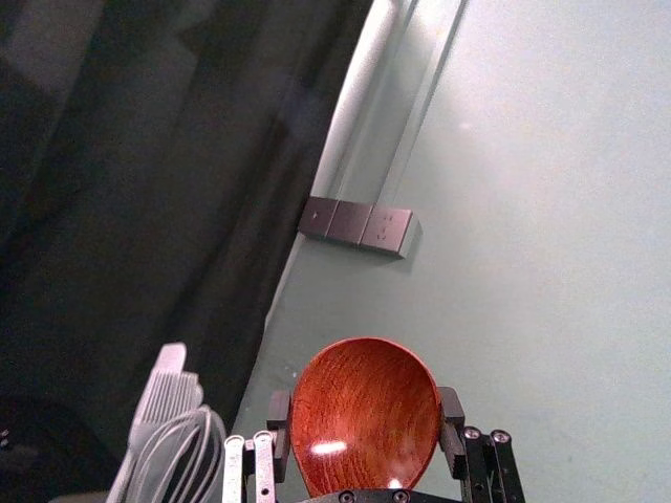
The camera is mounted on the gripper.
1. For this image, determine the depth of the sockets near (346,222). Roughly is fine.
839 mm
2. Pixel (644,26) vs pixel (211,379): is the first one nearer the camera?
yes
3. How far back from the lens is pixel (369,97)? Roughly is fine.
947 mm
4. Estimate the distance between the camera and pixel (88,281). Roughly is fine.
706 mm
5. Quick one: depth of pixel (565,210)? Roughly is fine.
657 mm
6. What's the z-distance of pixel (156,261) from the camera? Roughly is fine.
768 mm
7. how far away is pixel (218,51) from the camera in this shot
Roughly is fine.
781 mm
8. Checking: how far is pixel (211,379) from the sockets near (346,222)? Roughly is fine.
431 mm
